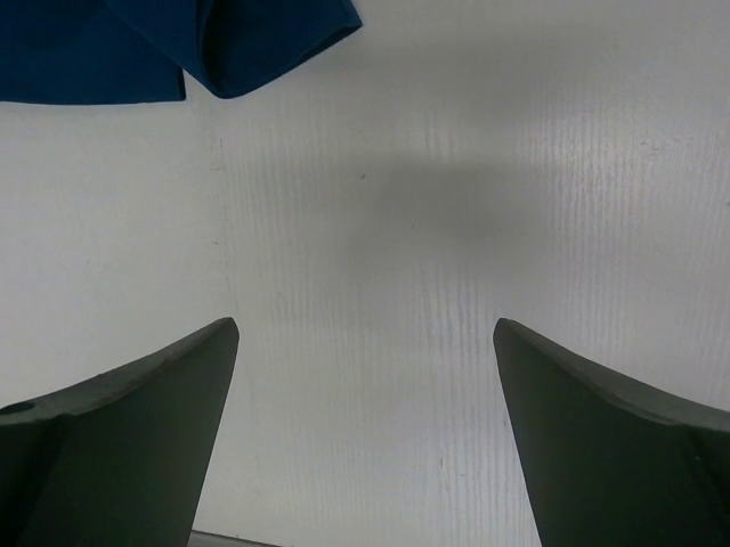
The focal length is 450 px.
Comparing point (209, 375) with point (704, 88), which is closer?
point (209, 375)

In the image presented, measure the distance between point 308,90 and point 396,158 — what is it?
5.9 cm

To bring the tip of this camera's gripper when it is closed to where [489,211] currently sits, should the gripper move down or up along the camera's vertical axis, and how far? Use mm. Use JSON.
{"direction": "up", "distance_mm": 53}

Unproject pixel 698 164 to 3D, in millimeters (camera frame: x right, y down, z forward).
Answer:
(151, -52, 201)

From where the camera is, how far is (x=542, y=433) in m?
0.109

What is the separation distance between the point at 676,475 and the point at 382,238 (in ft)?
0.633

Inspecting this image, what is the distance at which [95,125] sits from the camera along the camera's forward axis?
26.9 centimetres

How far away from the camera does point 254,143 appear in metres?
0.248

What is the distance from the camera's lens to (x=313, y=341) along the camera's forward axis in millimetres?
273

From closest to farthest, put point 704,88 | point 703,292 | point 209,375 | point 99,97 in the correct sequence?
point 209,375
point 704,88
point 703,292
point 99,97

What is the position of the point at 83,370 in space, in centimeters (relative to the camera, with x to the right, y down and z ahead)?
(-21.0, 6.8, 32.7)

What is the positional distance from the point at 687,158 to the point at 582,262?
6.4 cm

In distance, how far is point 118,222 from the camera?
11.18 inches

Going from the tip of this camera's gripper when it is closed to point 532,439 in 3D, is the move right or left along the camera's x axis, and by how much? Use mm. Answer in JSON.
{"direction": "right", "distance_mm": 45}

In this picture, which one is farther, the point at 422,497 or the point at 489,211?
the point at 422,497

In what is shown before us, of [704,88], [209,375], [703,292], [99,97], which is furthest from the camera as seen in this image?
[99,97]

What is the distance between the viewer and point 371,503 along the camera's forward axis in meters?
0.293

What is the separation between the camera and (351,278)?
25.6cm

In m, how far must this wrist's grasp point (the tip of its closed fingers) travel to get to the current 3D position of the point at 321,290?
0.116

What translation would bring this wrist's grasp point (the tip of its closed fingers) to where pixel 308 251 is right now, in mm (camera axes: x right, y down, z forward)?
(-32, -34, 108)

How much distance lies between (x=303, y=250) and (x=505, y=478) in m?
0.181

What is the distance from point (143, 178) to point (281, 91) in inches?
4.12

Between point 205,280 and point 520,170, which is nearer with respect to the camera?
point 520,170

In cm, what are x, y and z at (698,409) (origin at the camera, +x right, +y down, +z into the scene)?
(5.7, 2.2, 7.6)

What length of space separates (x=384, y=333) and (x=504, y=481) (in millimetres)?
116

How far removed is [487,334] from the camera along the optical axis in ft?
0.803

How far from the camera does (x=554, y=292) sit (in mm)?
231
